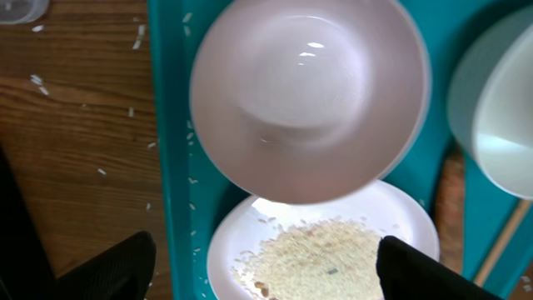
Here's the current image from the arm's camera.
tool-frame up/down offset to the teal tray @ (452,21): up 71 mm
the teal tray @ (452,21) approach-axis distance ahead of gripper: 115 mm
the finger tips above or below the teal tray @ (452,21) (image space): below
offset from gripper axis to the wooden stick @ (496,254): right 206 mm; down 117 mm
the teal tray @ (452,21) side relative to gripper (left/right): right
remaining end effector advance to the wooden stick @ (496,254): 105 mm
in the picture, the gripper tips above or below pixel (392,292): above
